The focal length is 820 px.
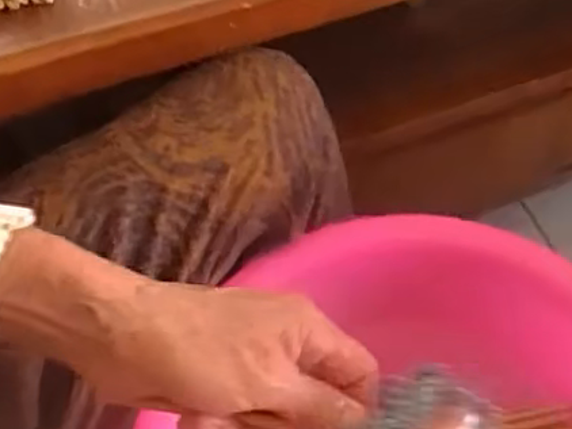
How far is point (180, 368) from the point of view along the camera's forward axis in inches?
12.58

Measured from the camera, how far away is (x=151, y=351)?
1.050ft

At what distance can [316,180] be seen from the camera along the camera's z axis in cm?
49.9

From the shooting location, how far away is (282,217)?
50.2 centimetres

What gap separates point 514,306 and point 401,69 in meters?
0.264

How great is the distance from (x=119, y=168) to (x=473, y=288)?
23.0 centimetres

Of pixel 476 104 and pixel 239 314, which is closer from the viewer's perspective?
pixel 239 314

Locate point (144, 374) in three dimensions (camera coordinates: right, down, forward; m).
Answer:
(-0.054, 0.060, 0.325)

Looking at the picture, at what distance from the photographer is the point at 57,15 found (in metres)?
0.449

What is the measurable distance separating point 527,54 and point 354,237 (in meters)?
0.278

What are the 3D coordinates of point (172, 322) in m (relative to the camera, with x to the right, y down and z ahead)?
(-0.042, 0.040, 0.320)

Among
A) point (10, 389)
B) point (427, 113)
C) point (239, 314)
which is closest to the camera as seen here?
point (239, 314)

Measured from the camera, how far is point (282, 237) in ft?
1.669

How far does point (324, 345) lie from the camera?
349 millimetres

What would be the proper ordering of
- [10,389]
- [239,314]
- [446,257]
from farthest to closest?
[446,257] > [10,389] > [239,314]

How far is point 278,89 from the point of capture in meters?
0.472

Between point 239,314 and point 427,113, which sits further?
point 427,113

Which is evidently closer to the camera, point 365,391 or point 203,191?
point 365,391

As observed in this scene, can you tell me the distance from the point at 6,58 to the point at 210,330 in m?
0.211

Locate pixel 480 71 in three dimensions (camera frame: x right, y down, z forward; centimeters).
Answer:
(16.7, -12.3, 68.6)

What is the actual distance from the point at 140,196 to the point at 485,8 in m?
0.453

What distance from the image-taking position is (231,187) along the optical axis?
459 mm

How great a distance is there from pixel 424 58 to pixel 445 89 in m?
0.043
